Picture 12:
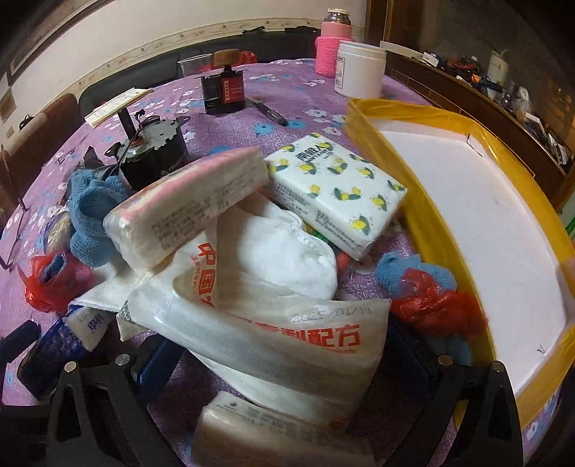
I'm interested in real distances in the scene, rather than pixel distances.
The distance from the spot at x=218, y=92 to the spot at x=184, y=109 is 0.106 m.
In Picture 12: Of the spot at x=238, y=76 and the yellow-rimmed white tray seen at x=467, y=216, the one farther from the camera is the spot at x=238, y=76.
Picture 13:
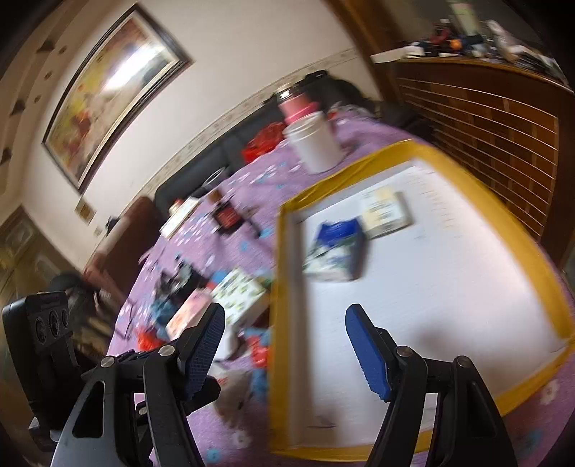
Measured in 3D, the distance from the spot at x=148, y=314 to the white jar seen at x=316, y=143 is 0.526 m.
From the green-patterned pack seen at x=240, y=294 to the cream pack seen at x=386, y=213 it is 0.188 m.
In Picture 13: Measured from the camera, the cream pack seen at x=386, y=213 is 0.227 m away.
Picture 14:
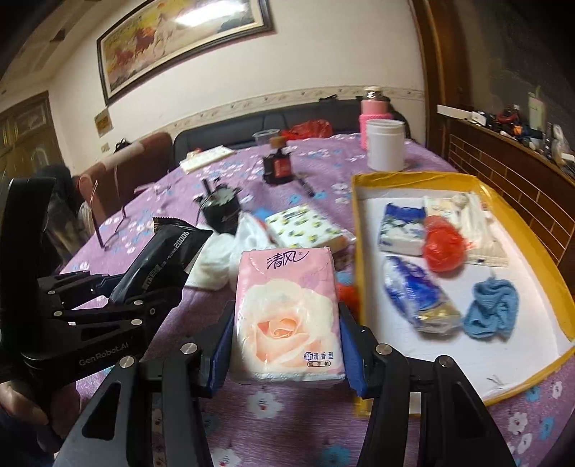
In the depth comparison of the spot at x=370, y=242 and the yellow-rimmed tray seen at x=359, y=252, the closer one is the yellow-rimmed tray seen at x=359, y=252.
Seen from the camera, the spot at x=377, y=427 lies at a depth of 0.041 m.
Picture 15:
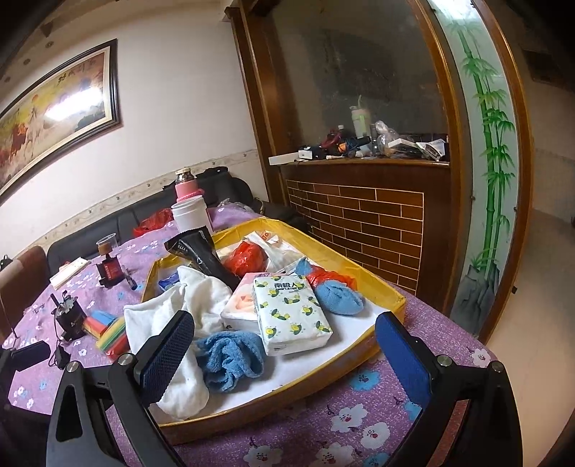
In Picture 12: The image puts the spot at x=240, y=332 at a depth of 0.068 m.
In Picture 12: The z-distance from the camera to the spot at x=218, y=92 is 0.220 m.
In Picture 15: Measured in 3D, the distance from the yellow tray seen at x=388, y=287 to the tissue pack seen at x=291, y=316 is 0.082 m.
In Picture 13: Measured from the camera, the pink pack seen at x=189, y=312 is 0.262 m away.
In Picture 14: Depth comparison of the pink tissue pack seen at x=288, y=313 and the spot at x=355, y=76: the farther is the spot at x=355, y=76.
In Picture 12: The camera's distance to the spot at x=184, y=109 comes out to 0.283 m.
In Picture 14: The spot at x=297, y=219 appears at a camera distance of 0.232 m.
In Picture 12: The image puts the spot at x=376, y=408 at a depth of 0.084 m.
